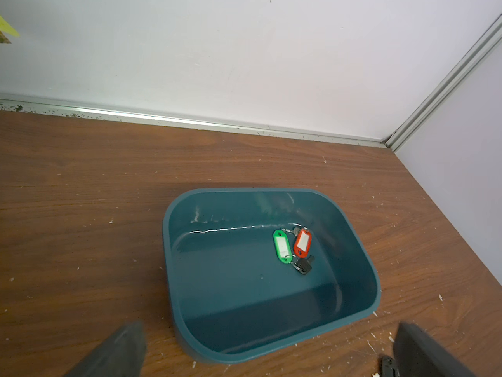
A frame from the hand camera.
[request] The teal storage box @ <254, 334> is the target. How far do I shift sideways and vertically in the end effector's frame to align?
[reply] 10 millimeters left, 183 millimeters down
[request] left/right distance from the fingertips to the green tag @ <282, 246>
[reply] 27 millimeters right
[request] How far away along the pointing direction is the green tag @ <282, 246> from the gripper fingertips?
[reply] 229 millimeters
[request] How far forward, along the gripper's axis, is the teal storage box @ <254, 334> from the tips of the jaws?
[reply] 122 millimeters
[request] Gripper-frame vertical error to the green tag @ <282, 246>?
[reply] 160 millimeters down
